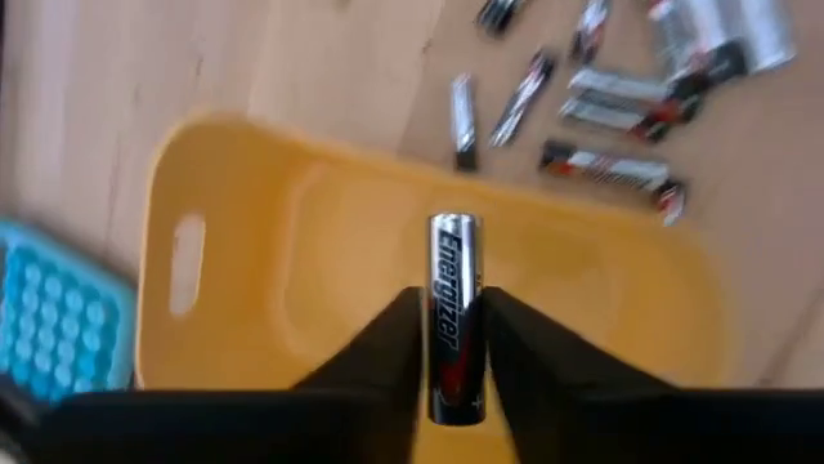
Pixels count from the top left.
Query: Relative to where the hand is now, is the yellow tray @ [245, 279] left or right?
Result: left
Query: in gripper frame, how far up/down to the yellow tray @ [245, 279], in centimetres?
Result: 4.7 down
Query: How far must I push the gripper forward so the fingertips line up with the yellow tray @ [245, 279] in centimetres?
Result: 11.4
